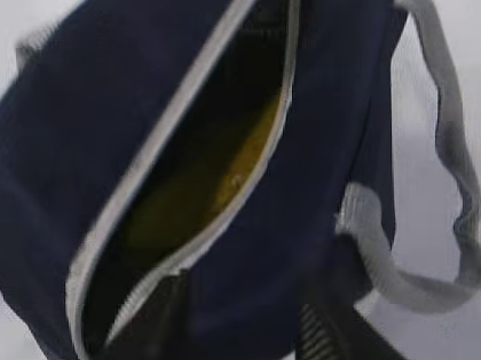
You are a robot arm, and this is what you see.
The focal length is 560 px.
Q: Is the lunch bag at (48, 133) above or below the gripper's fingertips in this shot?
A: above
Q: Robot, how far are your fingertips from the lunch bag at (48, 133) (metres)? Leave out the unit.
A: 0.115
